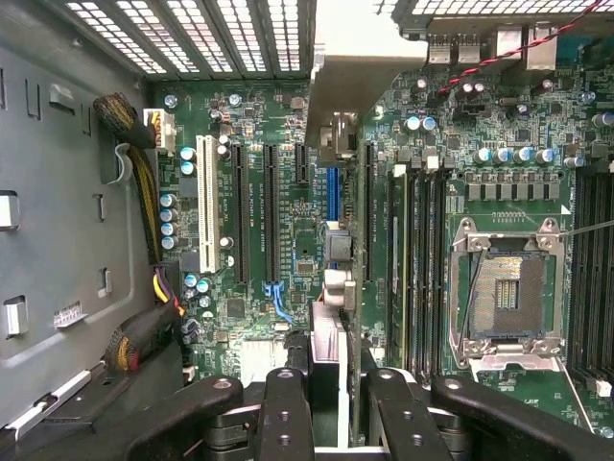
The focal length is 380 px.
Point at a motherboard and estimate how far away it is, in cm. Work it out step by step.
Position in the image: (465, 213)
Endpoints: (163, 246), (573, 246)
Size in the image = 573 - 163 = 410 px
Actual size: about 27.0 cm
Depth = focal length * actual size / size in the image = 380 * 27.0 / 410 = 25.0 cm
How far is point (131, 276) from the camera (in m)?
0.223
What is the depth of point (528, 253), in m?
0.248
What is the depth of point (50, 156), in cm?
15.4
